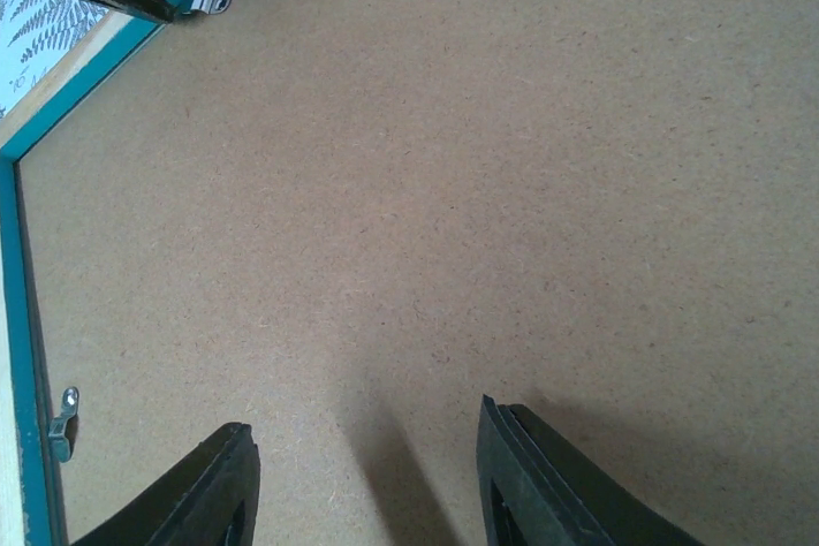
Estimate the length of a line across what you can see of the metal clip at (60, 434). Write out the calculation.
Actual size ≈ 2.3 cm
Edge pixels: (57, 459), (67, 389)
Size in pixels = √((67 − 57)² + (459 − 389)²) = 71 px
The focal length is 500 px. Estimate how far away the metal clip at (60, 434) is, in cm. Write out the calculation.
Distance = focal length × actual size / size in pixels = 500 × 2.3 / 71 = 16.2 cm
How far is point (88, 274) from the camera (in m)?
0.177
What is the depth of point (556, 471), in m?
0.065
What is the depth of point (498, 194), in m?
0.113
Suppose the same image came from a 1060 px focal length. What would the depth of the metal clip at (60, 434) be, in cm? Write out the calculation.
Distance = focal length × actual size / size in pixels = 1060 × 2.3 / 71 = 34.3 cm
